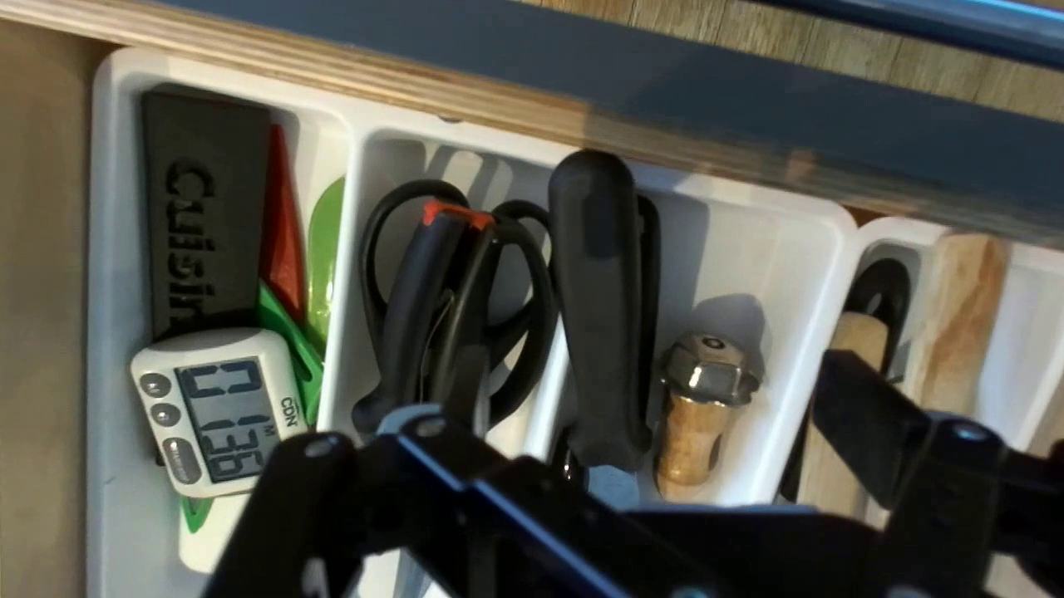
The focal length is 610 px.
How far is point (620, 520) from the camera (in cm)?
8.4
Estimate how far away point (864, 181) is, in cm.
16.5
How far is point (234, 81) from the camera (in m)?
0.214
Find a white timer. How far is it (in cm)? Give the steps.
Pixel: (219, 412)
Edges: (152, 428), (297, 393)
Size in pixels = √((297 − 152)² + (428 − 393)²) = 149 px
Actual size ≈ 6.2 cm
Distance = focal length × actual size / size in pixels = 610 × 6.2 / 149 = 25.4 cm
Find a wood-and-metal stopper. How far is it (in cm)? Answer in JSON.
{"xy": [701, 407], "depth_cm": 25.3}
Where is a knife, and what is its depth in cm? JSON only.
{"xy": [593, 306], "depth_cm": 21.4}
